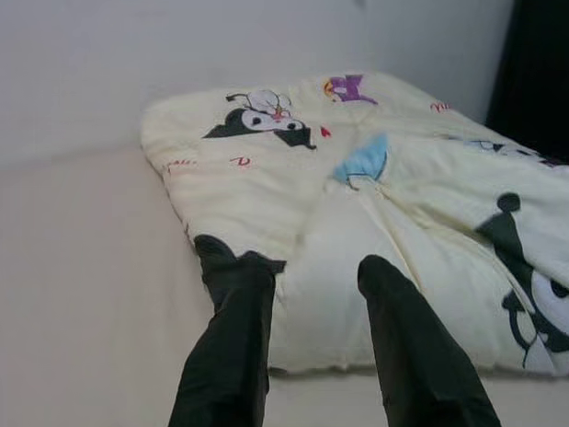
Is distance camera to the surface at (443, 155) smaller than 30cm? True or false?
False

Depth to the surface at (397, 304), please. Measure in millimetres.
81mm

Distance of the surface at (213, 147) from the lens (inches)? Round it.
24in

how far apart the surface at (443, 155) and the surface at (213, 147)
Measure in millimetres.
368mm

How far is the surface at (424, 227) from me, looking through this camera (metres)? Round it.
0.33m

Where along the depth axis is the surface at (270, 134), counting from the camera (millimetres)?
650mm

